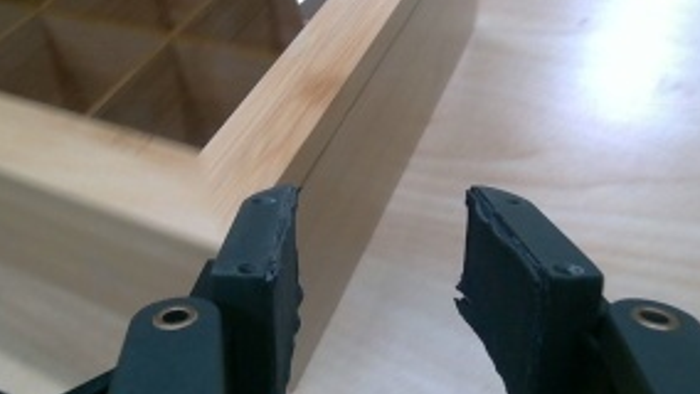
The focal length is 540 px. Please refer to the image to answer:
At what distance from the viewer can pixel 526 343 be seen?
7.3cm

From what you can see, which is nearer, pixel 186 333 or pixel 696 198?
pixel 186 333

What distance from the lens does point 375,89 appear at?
0.591ft

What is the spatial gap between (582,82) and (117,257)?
8.82 inches

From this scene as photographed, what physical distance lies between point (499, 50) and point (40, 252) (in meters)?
0.234

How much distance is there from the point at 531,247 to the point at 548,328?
0.011 meters

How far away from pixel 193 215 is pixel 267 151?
0.027 m

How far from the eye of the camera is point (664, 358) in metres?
0.061

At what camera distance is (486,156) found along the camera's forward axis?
23.9 centimetres

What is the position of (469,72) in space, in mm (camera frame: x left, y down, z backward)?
(-61, -64, -276)

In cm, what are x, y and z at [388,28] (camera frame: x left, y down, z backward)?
(-1.3, -5.7, -18.0)

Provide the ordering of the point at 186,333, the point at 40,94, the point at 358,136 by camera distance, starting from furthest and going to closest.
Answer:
the point at 40,94, the point at 358,136, the point at 186,333

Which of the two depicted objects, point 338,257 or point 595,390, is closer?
point 595,390

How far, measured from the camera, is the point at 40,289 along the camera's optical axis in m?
0.214

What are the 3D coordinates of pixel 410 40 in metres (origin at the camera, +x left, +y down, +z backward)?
(-0.023, -0.059, -0.202)

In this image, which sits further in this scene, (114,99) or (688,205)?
(688,205)

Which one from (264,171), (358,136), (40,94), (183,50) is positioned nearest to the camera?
(264,171)

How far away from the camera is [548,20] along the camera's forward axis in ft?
0.977

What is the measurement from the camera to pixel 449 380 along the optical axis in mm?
176

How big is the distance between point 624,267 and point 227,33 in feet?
0.587

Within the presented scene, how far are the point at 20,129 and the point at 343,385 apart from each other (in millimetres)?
128

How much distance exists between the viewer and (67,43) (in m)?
0.227

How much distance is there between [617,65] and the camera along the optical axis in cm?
26.9
